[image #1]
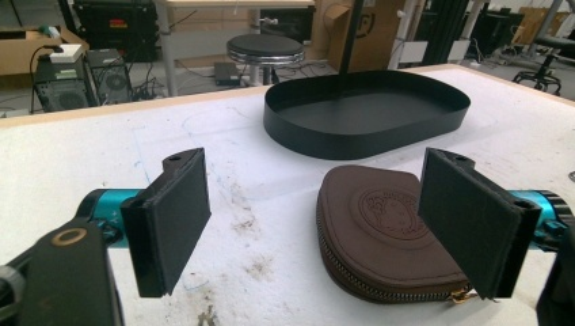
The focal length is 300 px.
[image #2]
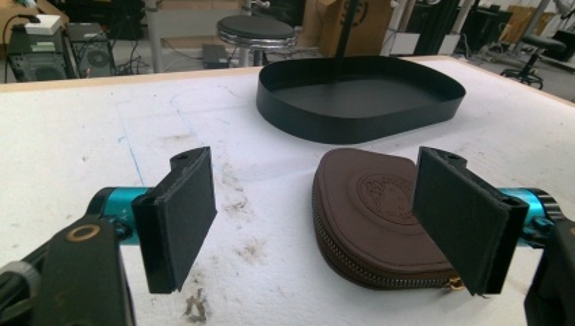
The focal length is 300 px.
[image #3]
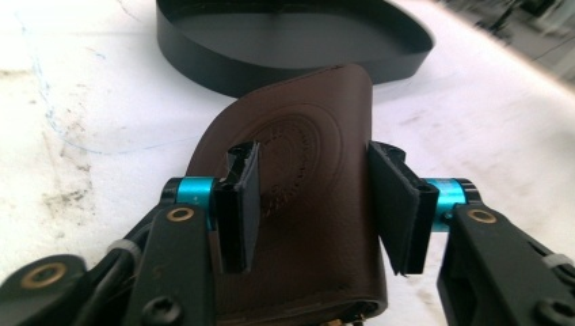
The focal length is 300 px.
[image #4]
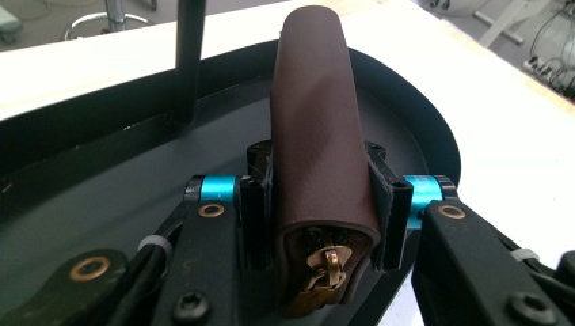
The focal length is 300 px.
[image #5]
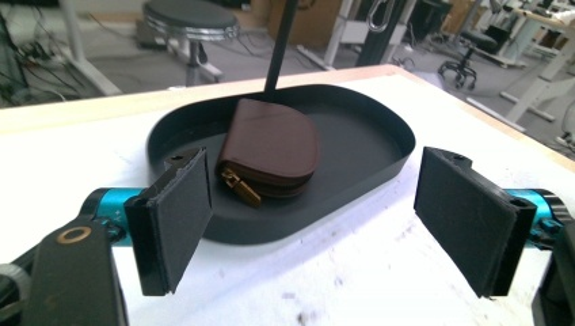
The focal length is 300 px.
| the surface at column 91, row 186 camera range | 219 mm |
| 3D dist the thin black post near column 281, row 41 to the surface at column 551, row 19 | 3228 mm |
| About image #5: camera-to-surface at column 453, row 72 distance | 2968 mm |
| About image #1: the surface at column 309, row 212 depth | 233 mm |
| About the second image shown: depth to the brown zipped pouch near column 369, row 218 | 174 mm |
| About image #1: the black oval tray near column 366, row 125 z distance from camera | 369 mm |
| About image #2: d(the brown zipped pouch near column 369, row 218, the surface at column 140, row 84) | 298 mm |
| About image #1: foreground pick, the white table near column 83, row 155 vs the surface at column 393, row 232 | The surface at column 393, row 232 |
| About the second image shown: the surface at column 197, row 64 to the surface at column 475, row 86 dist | 1947 mm |
